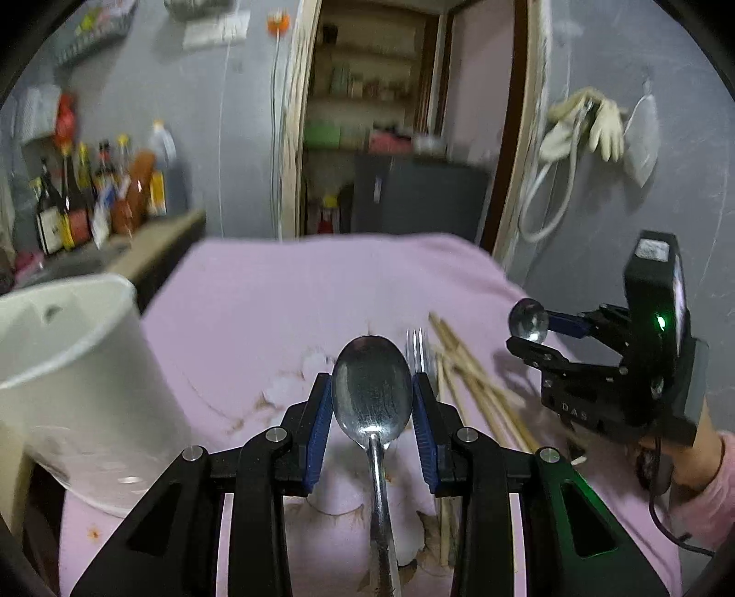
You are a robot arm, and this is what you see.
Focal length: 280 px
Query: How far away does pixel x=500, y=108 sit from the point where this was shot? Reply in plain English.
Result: I'd estimate 933 mm.
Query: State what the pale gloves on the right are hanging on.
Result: The pale gloves are hanging on the grey wall.
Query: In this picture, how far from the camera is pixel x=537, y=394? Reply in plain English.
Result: Roughly 212 mm from the viewpoint.
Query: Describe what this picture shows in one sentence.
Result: A black gripper with blue fingertips is at a metal spoon over a pale pink table with a fork and chopsticks, while a second handheld gripper reaches in from the right and bottles stand on a counter at the left.
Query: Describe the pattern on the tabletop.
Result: The tabletop has a floral pattern with pale flowers and thin brownish stems.
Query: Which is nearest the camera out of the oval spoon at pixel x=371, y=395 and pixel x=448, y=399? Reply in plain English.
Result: The oval spoon at pixel x=371, y=395.
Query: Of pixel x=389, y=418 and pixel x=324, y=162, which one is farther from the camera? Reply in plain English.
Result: My answer is pixel x=324, y=162.
